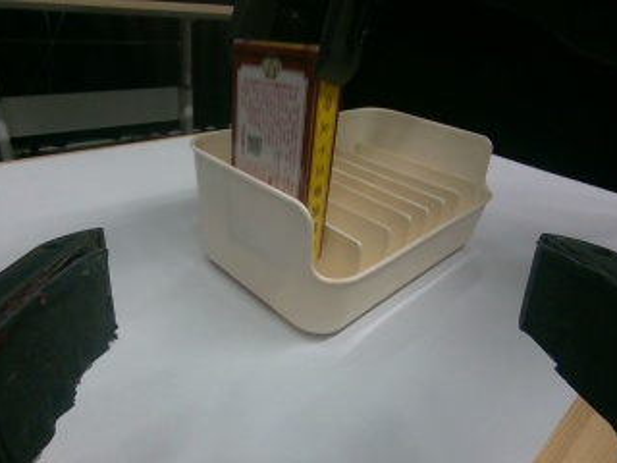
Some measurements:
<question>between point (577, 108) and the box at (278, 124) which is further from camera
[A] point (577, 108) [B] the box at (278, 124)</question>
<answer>[A] point (577, 108)</answer>
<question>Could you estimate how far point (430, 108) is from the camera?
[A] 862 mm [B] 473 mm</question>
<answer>[A] 862 mm</answer>
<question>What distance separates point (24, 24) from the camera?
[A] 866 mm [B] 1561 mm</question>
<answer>[B] 1561 mm</answer>
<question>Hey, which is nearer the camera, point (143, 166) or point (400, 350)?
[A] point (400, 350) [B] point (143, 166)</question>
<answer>[A] point (400, 350)</answer>
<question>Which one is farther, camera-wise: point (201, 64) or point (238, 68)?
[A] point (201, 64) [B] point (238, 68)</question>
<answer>[A] point (201, 64)</answer>
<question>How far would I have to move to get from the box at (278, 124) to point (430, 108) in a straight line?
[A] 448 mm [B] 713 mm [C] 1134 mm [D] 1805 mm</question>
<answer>[B] 713 mm</answer>
